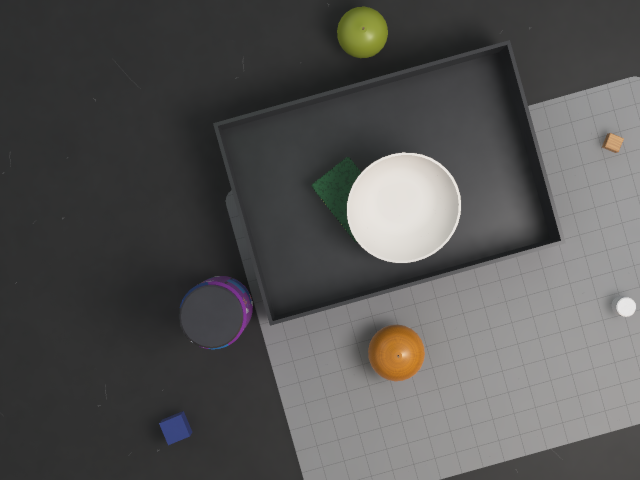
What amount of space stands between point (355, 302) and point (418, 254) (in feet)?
0.36

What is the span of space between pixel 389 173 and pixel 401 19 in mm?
208

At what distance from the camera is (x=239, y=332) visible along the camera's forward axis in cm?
144.8

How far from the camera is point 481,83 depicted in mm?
1571

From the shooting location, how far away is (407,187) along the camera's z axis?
1.54 meters

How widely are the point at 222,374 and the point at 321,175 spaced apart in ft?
0.95

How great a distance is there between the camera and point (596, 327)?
158.1 centimetres

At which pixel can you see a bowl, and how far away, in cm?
(403,207), 154.4 cm

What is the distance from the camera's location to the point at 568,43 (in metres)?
1.57

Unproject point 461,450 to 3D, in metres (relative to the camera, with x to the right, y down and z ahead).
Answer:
(0.184, 0.274, 1.585)

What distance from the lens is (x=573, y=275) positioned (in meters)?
1.58

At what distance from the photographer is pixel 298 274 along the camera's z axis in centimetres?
157.7

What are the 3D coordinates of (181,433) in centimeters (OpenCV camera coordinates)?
(-17.7, 24.8, 155.6)

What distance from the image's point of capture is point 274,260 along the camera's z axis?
1.58 m

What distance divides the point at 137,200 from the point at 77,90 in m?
0.16

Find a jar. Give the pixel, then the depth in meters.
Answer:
(215, 312), 1.430 meters
